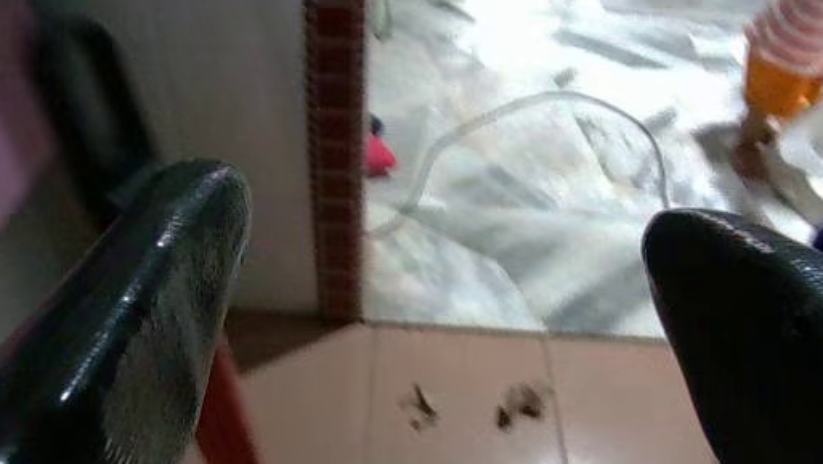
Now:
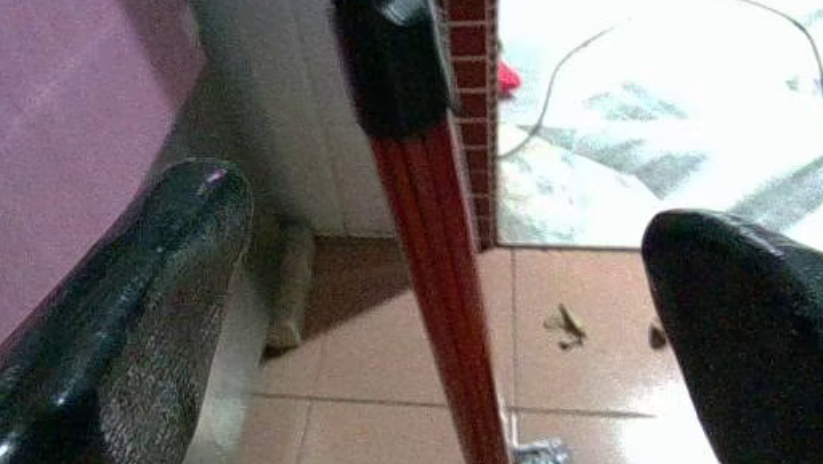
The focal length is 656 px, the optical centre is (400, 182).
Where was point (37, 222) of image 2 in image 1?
out of view
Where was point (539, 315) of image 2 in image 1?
[395, 393]
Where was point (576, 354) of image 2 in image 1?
[427, 432]
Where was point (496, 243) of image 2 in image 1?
[360, 319]
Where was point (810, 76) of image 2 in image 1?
[653, 177]
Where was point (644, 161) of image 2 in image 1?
[504, 246]
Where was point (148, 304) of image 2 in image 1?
on the gripper
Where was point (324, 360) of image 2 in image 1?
hidden
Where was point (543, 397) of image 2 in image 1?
out of view
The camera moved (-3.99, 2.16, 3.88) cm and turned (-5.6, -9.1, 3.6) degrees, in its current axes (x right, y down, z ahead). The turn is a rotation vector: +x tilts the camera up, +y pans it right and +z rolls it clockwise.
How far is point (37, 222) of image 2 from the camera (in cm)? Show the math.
Match in image 1: out of view, so can't triangulate
Estimated depth ≈ 46.5 cm
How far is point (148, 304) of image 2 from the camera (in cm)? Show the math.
Match in image 1: it moves with the camera, so can't triangulate
Estimated depth ≈ 6.6 cm
